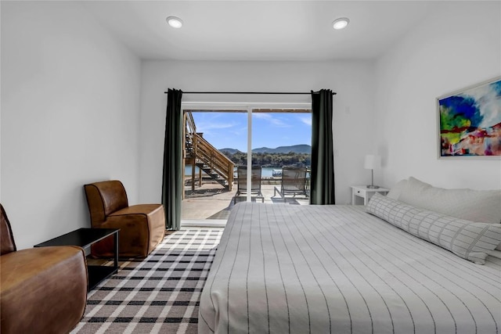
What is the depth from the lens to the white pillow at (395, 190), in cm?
218.6
